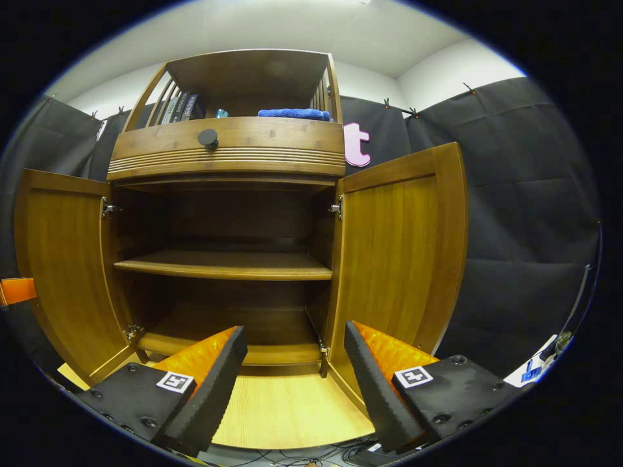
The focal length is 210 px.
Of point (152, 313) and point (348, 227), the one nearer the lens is point (348, 227).
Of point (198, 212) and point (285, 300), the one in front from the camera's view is point (198, 212).
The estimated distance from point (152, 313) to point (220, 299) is thirty-six centimetres.
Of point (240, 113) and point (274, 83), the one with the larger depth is point (240, 113).
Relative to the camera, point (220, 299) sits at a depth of eighty-five centimetres.
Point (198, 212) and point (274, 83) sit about seventy-one centimetres from each other.
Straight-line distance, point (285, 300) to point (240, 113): one hundred two centimetres.
